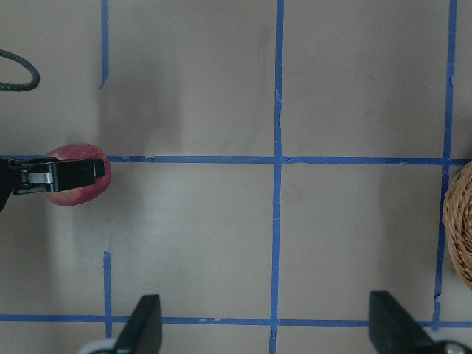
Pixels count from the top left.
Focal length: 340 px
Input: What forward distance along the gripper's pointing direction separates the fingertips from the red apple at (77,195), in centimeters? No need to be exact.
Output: 24 centimeters
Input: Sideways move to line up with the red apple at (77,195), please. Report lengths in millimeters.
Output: 197 millimeters left
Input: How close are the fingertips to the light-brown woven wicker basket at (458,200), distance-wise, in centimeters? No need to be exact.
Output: 36 centimeters
